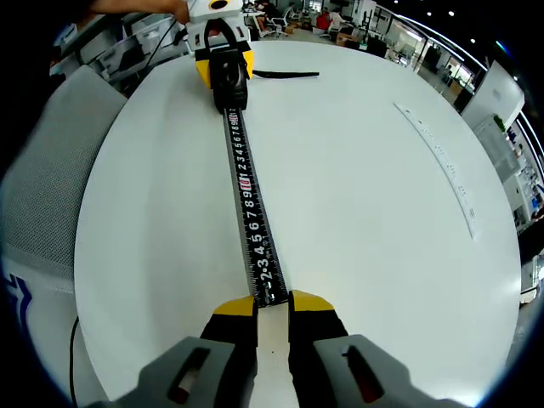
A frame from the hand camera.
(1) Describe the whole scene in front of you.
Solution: A white table with a rounded outline fills most of the fisheye view, with a black tape marked in white and red numbers stretched across it. My gripper, with yellow-tipped jaws, is at the near end, and a white, yellow and black device is at the far end, near a person's arm. A long white strip lies on the right side of the table, and a cluttered indoor workspace with chairs is visible around it.
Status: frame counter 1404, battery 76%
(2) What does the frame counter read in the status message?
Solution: The frame counter reads 1404.
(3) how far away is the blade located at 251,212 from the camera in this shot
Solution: Somewhere near 14.6 cm.
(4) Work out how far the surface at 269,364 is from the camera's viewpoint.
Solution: 10.3 cm from the camera.
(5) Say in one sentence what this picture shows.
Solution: A wide-angle view from my wrist shows a black measuring tape lying across a white table, with my gripper jaws at its near end and another device at its far end.
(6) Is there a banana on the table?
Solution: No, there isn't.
